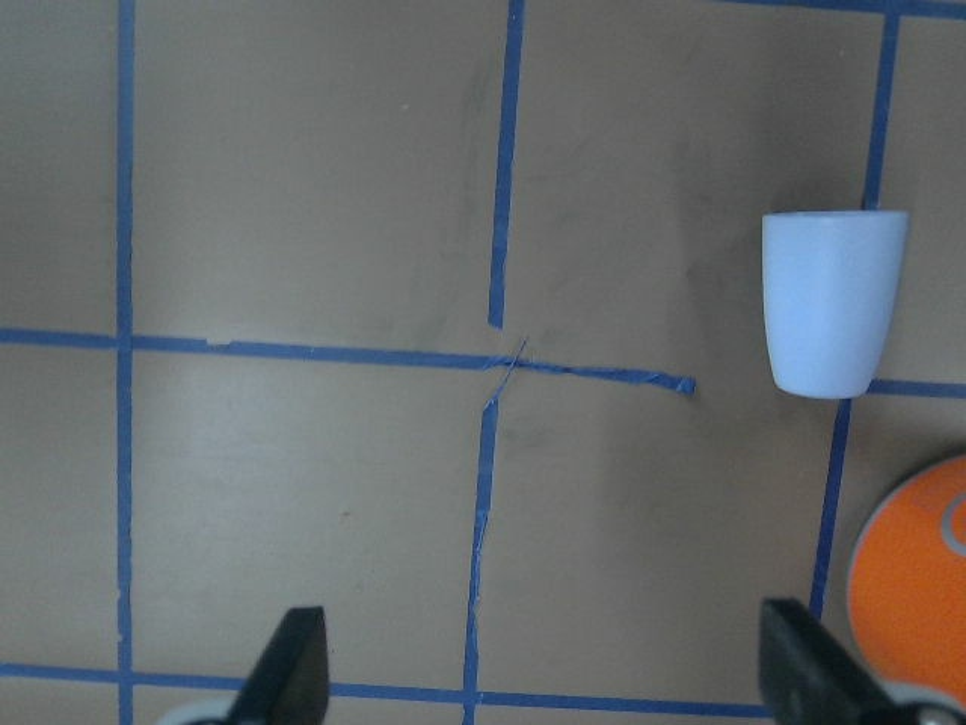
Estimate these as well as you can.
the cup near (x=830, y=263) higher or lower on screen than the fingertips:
higher
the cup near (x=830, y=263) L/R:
right
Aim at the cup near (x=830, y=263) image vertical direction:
up
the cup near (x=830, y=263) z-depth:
15 inches
